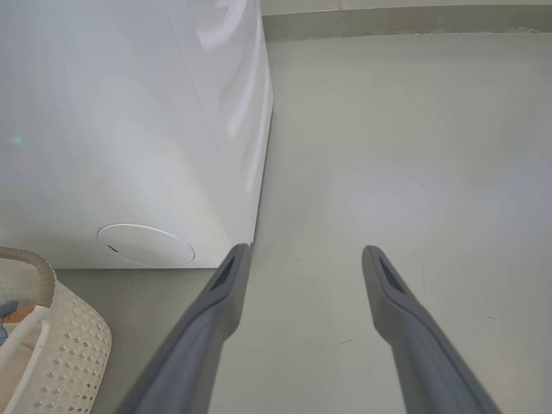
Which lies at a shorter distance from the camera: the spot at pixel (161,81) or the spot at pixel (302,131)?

the spot at pixel (161,81)

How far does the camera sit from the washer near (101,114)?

approx. 18.5cm

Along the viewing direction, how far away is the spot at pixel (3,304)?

approx. 35.2cm

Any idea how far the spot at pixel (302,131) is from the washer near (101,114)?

approx. 41.4cm

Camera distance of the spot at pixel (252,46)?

approx. 39.6cm

